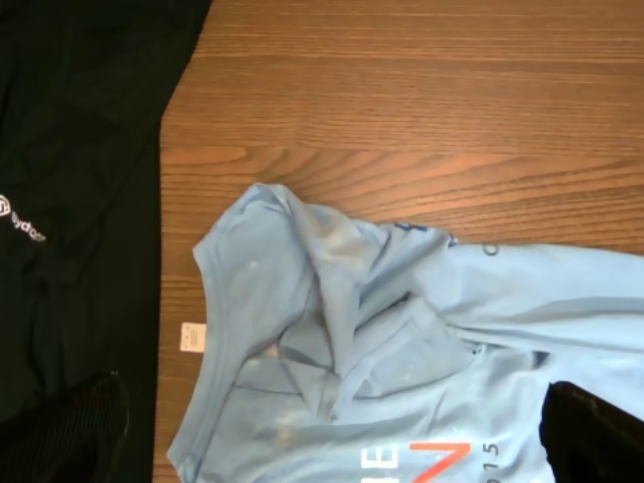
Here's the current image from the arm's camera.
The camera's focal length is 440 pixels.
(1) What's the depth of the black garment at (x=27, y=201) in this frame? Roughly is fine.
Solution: The black garment at (x=27, y=201) sits about 40cm away.
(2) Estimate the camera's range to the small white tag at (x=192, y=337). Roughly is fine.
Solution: 41cm, roughly.
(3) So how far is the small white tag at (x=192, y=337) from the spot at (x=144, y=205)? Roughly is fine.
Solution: It's about 13cm.
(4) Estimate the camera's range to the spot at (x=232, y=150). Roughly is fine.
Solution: Around 41cm.
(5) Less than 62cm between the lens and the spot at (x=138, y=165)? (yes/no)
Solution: yes
